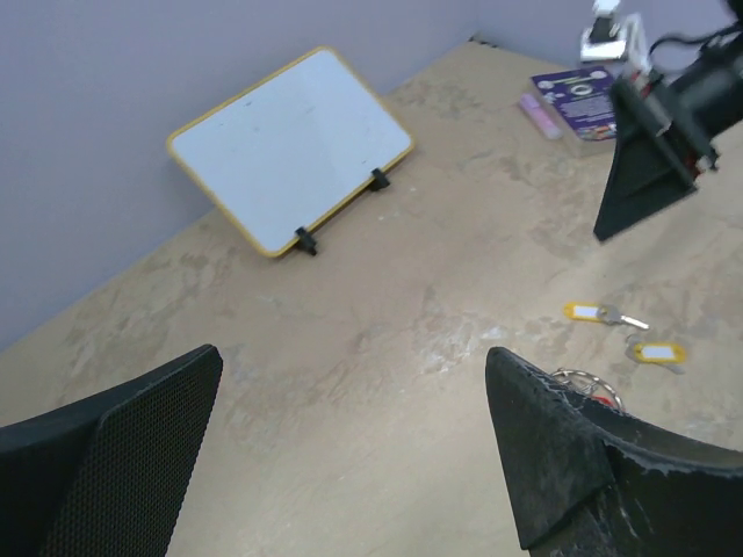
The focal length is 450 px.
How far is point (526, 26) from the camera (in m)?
0.877
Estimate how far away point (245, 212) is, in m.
0.588
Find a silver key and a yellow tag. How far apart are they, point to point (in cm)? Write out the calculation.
Silver key: at (607, 313), depth ≈ 49.4 cm
Yellow tag: at (582, 312), depth ≈ 50.2 cm
Difference across the image ≈ 2.5 cm
Depth difference = 50.2 - 49.4 = 0.8 cm
Distance = sqrt(difference across the image^2 + depth difference^2) = sqrt(2.5^2 + 0.8^2) = 2.6 cm
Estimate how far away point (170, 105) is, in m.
0.593
